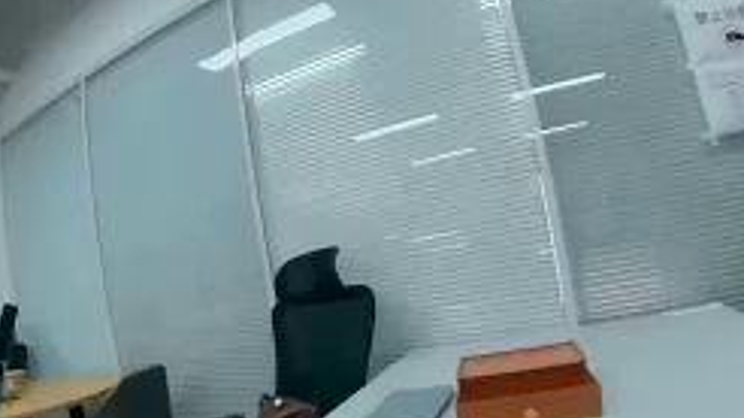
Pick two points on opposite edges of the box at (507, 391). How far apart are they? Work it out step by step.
Physical size ≈ 25.8 cm
Edge pixels: (456, 400), (591, 378)
Apparent size = sqrt((591 - 456)^2 + (400 - 378)^2) = 137 px
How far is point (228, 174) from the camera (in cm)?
189.0
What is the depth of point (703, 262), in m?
1.228
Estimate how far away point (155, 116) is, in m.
2.064
